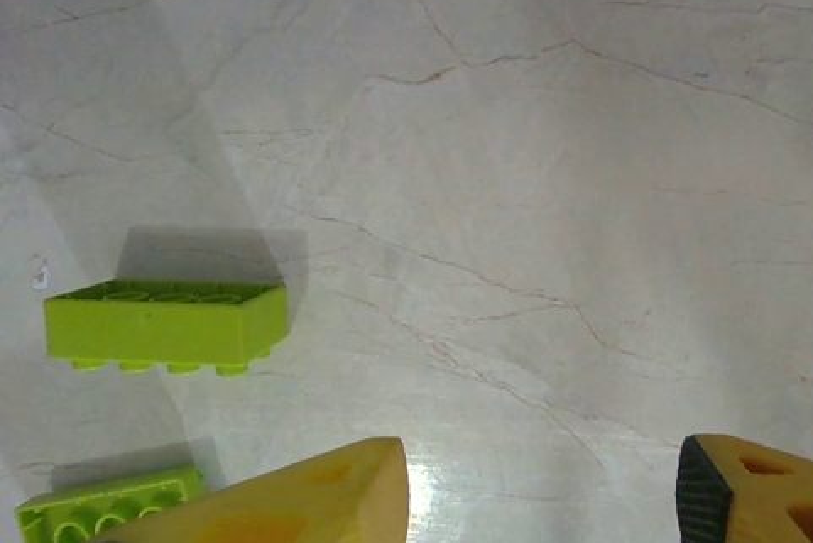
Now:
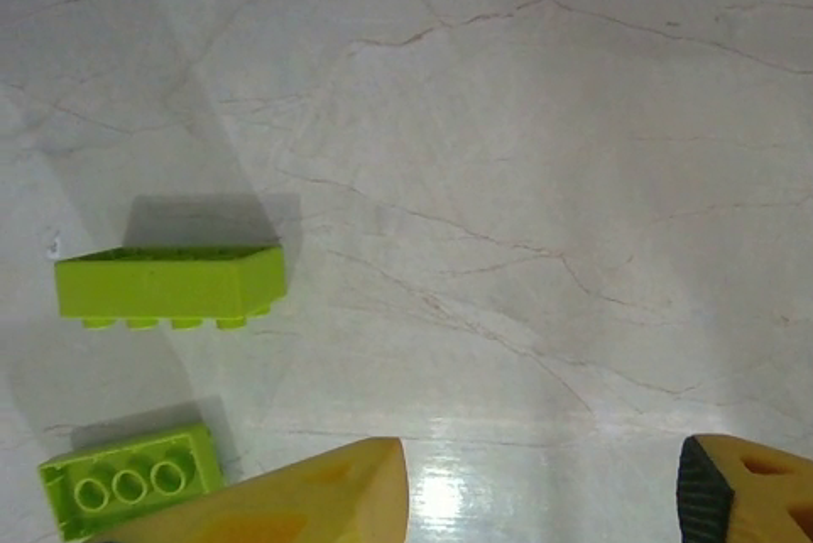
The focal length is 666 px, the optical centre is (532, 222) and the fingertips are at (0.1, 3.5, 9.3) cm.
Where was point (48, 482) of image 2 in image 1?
[25, 526]
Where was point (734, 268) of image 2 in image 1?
[753, 325]
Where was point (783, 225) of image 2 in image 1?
[805, 284]
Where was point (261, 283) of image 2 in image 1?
[263, 326]
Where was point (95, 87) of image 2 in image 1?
[93, 111]
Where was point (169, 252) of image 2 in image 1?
[166, 288]
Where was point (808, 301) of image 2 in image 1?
out of view
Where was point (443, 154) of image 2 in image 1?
[459, 197]
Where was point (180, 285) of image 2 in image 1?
[179, 328]
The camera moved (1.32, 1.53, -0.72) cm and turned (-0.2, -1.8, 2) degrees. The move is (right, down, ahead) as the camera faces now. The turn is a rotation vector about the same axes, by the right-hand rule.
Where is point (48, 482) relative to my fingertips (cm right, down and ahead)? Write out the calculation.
Match in image 1: (25, 526)
Lens distortion: small
With the camera's turn undone = (25, 526) rotated by (0.2, 1.8, -2) degrees = (69, 533)
Parallax in y = 533 - 482 = 51 px
Pixels from centre = 533 - 222 = 311 px
Depth = (focal length · move down - pixels from centre · move ahead) / parallax = (666 · 1.53 - 311 · (-0.72)) / 51 = (1018.98 - (-223.92)) / 51 = 1242.9 / 51 = 24.4 cm
Right of the camera ≈ -18.0 cm
Down from the camera ≈ 9.6 cm
From the fingertips = (right, down, depth) - fingertips = (-18.0, 9.6, 24.4) - (0.1, 3.5, 9.3) = (-18.1, 6.1, 15.1) cm
Between the fingers? no
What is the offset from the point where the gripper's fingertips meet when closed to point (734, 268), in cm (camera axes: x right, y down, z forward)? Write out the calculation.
Match in image 1: (753, 325)
Lens distortion: small
With the camera's turn undone = (753, 325) rotated by (0.2, 1.8, -2) degrees = (780, 316)
Parallax in y = 316 - 268 = 48 px
Pixels from centre = 316 - 222 = 94 px
Depth = (focal length · move down - pixels from centre · move ahead) / parallax = (666 · 1.53 - 94 · (-0.72)) / 48 = (1018.98 - (-67.68)) / 48 = 1086.66 / 48 = 22.6 cm
Right of the camera = (x - centre x) · depth / focal length = (734 - 532) · 22.6 / 666 = 6.9 cm
Down from the camera = (y - centre y) · depth / focal length = (268 - 222) · 22.6 / 666 = 1.6 cm
From the fingertips = (right, down, depth) - fingertips = (6.9, 1.6, 22.6) - (0.1, 3.5, 9.3) = (6.8, -1.9, 13.3) cm
Between the fingers? no
